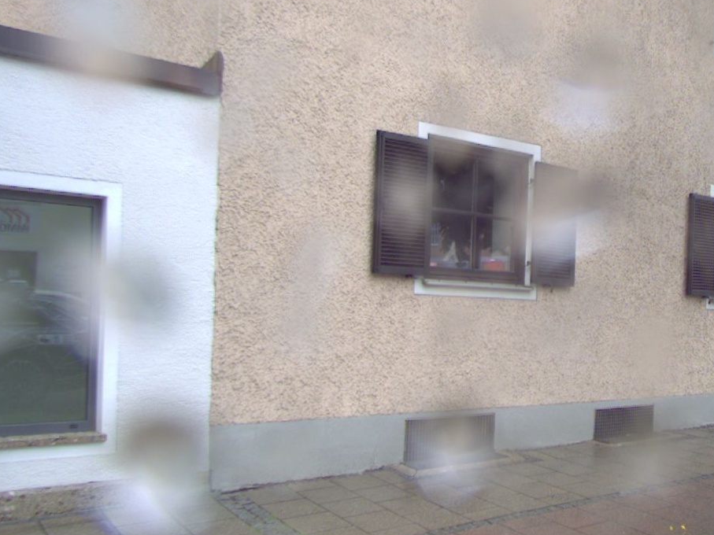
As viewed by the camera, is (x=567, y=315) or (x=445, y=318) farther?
(x=567, y=315)

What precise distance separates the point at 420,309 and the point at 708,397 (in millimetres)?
4189

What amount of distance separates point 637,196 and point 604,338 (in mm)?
1526

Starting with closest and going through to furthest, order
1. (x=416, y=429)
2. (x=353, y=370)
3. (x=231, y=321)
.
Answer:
(x=231, y=321) → (x=353, y=370) → (x=416, y=429)

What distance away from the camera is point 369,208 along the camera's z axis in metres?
6.53

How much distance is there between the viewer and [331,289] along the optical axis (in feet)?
20.9

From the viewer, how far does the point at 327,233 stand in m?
6.37

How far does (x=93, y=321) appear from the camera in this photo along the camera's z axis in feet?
18.6

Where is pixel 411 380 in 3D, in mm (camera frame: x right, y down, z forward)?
(465, 930, 6660)

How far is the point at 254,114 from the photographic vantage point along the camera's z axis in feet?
20.0

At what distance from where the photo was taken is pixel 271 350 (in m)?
6.09

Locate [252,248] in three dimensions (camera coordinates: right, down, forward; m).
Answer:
(-0.76, -0.13, 6.06)

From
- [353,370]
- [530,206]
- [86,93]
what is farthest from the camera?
[530,206]

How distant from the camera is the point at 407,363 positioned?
6650mm

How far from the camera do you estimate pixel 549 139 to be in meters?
7.47

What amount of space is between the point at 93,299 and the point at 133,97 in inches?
52.7

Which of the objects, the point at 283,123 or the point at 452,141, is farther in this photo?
the point at 452,141

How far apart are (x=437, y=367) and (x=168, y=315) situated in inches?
90.6

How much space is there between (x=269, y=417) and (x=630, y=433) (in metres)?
3.96

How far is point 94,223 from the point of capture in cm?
568

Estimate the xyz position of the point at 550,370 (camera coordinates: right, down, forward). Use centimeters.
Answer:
(189, 98, 745)

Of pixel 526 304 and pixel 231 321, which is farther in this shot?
pixel 526 304

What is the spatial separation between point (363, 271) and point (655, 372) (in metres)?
3.81
